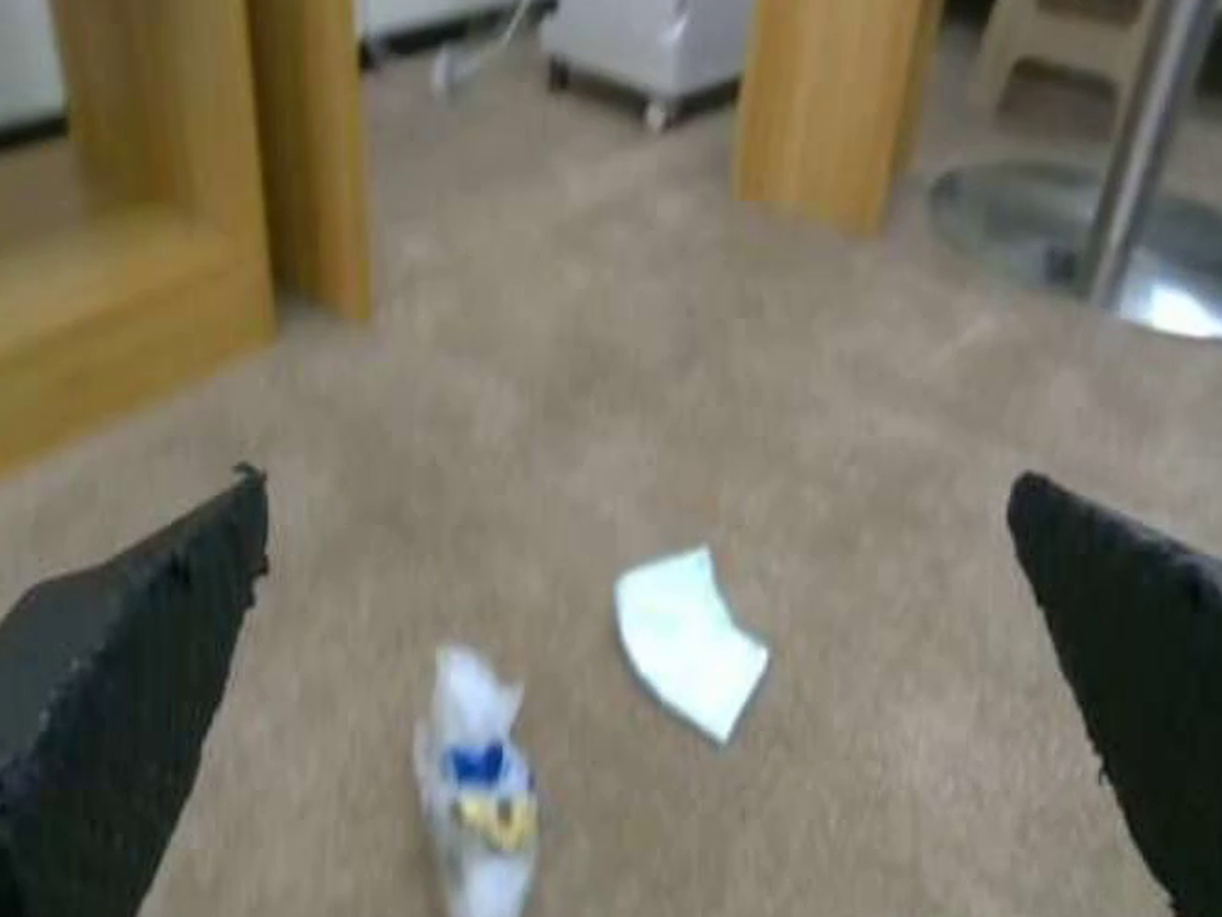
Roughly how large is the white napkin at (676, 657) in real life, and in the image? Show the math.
Real span ≈ 8.9 cm
Edge pixels: (640, 679), (734, 623)
Span in the image = √((734 − 640)² + (679 − 623)²) = 109 px
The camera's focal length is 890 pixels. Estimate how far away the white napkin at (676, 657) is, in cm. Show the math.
Distance = focal length × real span / span in the image = 890 × 8.9 / 109 = 72.7 cm
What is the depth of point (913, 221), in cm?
136.9
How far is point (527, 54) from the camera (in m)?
1.939
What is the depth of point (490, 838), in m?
0.512
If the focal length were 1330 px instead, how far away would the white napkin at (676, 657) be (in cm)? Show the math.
Distance = focal length × real span / span in the image = 1330 × 8.9 / 109 = 108.6 cm
